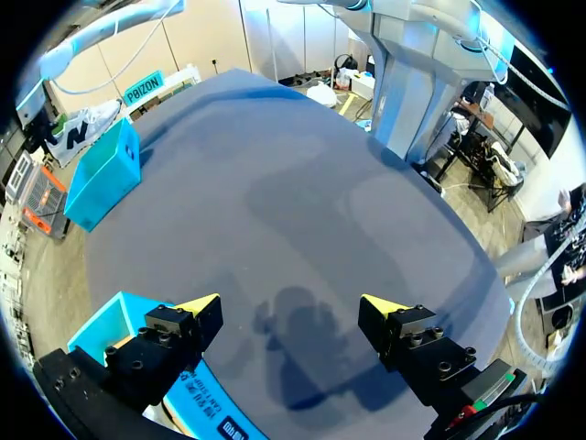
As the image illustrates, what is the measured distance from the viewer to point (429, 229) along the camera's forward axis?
0.350 m

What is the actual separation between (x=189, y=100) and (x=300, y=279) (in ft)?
3.050

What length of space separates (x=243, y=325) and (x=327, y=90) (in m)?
2.166

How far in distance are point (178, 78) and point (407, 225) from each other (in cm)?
202.7

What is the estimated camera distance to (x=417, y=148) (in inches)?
27.91

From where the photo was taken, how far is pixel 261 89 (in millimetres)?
655

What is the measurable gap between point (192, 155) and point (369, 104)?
7.357 ft

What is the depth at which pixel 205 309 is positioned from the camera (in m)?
0.085

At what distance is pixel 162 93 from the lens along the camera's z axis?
4.551ft

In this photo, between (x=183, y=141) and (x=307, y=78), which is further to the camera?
(x=307, y=78)

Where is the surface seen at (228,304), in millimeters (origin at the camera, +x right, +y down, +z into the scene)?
(-111, 142, 309)

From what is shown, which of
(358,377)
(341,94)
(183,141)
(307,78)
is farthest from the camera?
(307,78)

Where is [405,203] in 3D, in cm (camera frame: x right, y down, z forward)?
(25.6, -4.6, 38.1)

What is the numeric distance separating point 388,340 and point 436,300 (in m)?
0.340

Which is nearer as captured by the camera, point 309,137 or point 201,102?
point 309,137

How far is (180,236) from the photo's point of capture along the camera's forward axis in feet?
1.229

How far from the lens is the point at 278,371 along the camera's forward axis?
0.831 feet

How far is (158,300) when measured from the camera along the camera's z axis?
31.1 centimetres

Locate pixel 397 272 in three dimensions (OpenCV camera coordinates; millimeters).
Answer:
(200, 91, 317)

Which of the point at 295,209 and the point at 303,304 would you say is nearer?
the point at 303,304

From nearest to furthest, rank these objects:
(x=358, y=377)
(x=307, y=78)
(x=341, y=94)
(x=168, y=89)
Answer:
(x=358, y=377) → (x=168, y=89) → (x=341, y=94) → (x=307, y=78)

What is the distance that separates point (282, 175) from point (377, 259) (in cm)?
27.1

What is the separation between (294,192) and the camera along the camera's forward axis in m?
0.407
